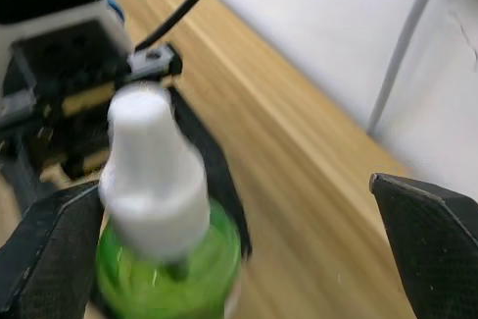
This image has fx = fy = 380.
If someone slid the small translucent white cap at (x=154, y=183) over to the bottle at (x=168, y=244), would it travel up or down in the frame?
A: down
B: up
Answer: A
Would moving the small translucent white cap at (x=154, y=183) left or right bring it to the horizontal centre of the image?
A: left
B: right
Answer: B
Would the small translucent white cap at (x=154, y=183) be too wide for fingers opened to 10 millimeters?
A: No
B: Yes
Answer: B
